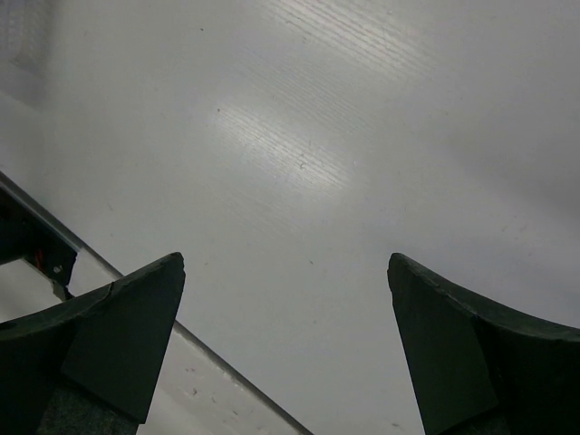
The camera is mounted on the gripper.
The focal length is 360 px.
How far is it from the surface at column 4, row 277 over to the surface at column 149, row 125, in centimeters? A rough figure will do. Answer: 49 centimeters.
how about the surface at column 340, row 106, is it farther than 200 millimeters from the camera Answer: Yes.
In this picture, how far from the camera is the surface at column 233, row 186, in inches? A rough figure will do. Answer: 15 inches.
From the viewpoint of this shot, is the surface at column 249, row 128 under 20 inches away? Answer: Yes.
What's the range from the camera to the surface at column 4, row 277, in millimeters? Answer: 649 millimeters.
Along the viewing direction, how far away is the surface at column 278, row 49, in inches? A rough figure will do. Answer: 13 inches.
